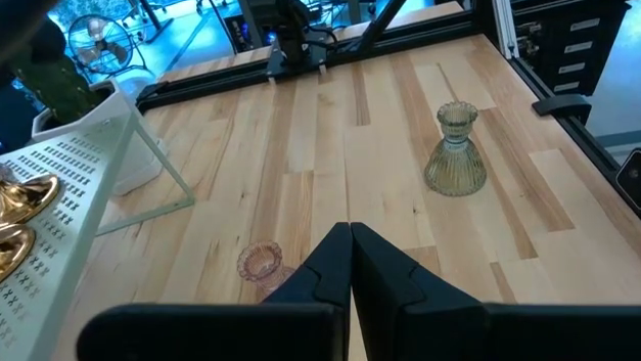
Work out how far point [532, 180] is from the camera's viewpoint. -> 383 mm
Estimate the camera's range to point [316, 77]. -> 704 mm
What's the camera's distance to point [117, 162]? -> 335 mm
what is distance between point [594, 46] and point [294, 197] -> 684 mm
